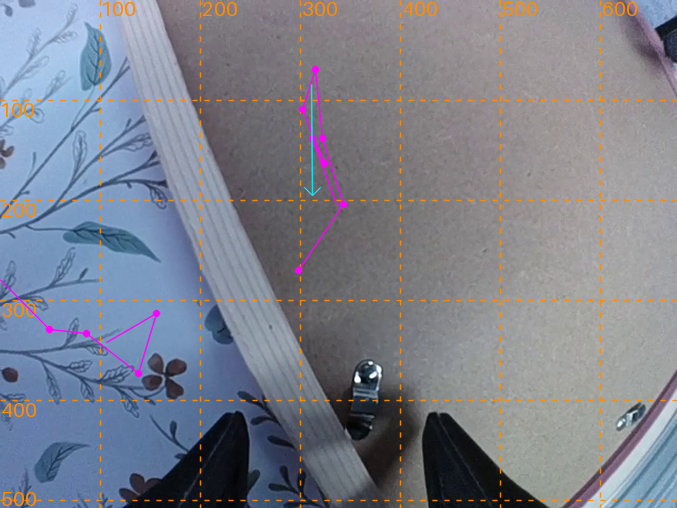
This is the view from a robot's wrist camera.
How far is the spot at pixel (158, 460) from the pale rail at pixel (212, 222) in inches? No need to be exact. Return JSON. {"answer_in": 3}
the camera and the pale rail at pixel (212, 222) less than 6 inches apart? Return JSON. {"answer": true}
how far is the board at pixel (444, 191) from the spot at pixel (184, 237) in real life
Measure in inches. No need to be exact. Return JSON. {"answer_in": 3}
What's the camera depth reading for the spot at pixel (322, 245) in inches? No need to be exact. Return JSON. {"answer_in": 4}
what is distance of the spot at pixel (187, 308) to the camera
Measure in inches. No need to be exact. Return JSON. {"answer_in": 4}
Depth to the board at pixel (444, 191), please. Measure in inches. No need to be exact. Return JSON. {"answer_in": 5}
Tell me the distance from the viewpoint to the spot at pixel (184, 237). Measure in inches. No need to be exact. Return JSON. {"answer_in": 4}
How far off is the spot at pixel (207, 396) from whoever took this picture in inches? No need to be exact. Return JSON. {"answer_in": 4}
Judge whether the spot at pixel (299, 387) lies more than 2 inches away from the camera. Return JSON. {"answer": true}
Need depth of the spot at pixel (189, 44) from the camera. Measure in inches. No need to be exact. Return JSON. {"answer_in": 4}
